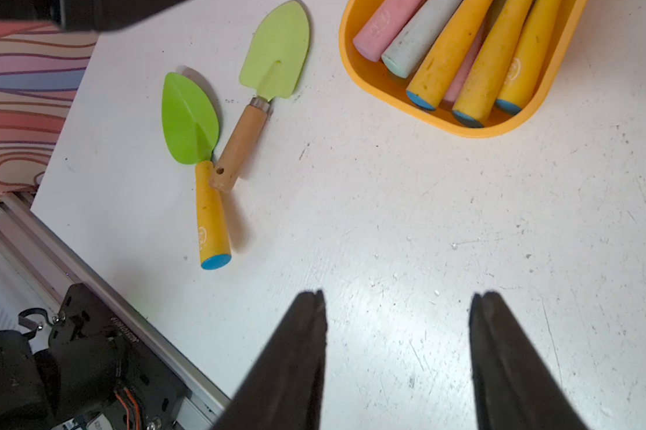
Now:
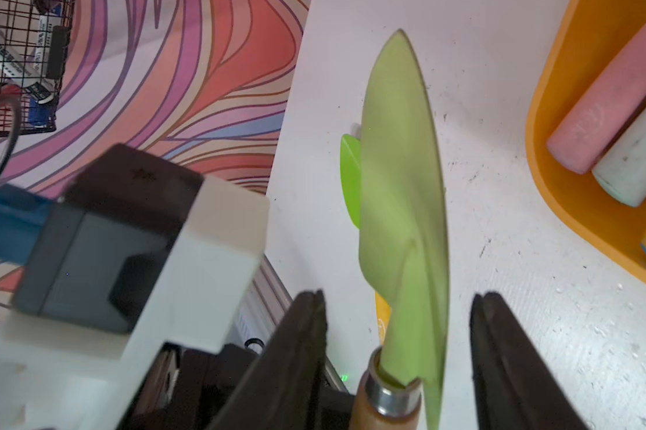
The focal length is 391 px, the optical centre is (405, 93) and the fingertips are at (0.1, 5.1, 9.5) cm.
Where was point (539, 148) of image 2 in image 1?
[348, 45]
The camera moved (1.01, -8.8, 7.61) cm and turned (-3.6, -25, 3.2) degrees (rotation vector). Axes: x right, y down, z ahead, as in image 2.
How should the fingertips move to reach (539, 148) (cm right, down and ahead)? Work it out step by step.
In image 1: (348, 45)
Lens distortion: small
Without the rotation = (348, 45) rotated by (3.6, 25, -3.2) degrees = (519, 16)
Parallax in y = 16 - 148 = -132 px
Pixels from centre = 16 - 93 = -77 px
Depth = (focal length × move down - pixels from centre × move ahead) / parallax = (391 × (-8.8) - (-77) × 7.61) / (-132) = (-3440.8 - (-585.97)) / (-132) = -2854.83 / (-132) = 21.6 cm
Right of the camera ≈ 7.5 cm
Down from the camera ≈ 2.9 cm
From the fingertips = (right, down, depth) - fingertips = (7.5, 2.9, 21.6) - (0.1, 5.1, 9.5) = (7.4, -2.2, 12.1) cm
Between the fingers? no
